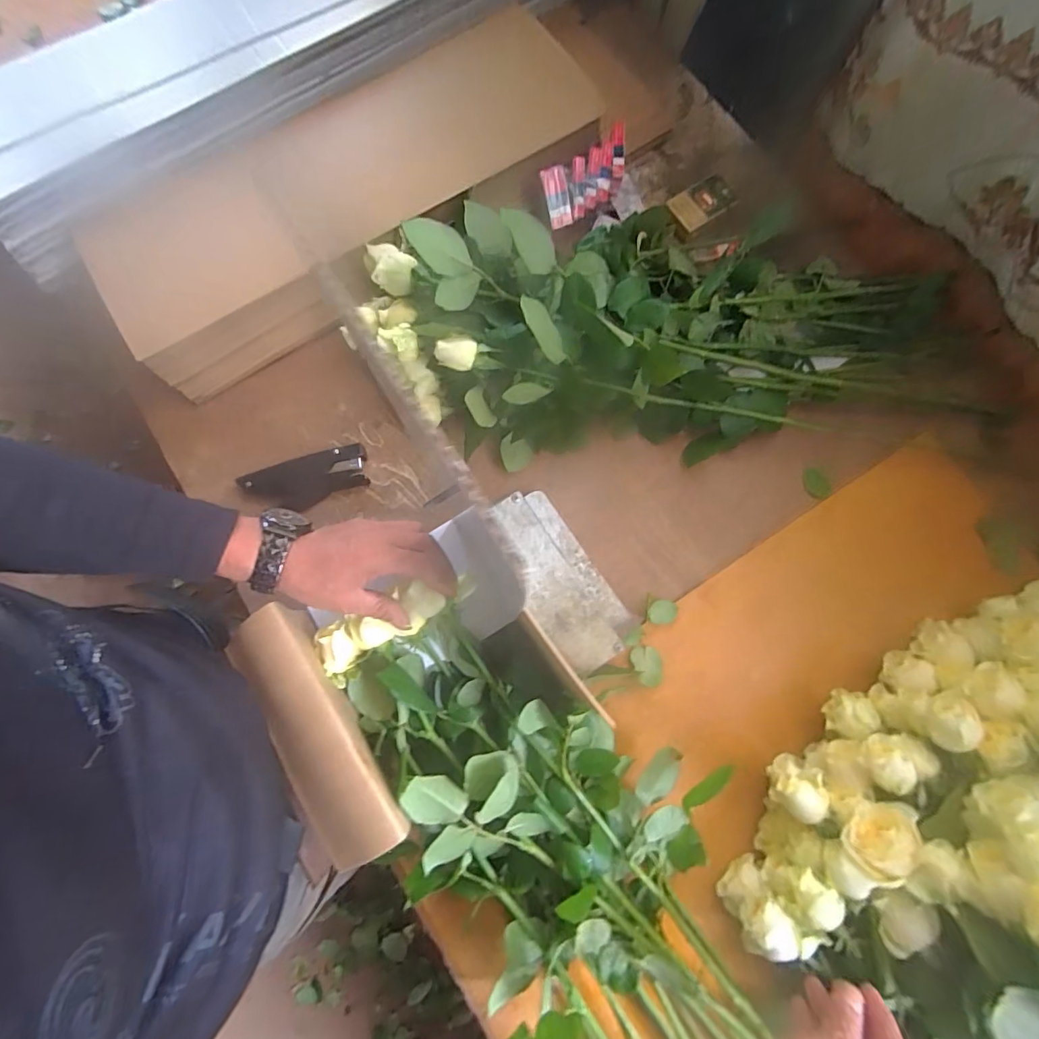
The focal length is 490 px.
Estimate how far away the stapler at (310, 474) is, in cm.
60.1
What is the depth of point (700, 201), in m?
0.67
